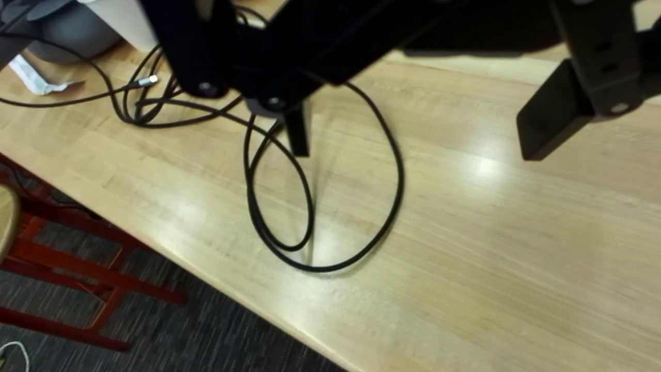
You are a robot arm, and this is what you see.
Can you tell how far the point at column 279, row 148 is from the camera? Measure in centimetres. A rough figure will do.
Roughly 30 cm.
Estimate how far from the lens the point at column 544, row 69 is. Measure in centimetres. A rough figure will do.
Roughly 26 cm.
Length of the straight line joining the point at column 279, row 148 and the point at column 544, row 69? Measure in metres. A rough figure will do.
Roughly 0.20 m.
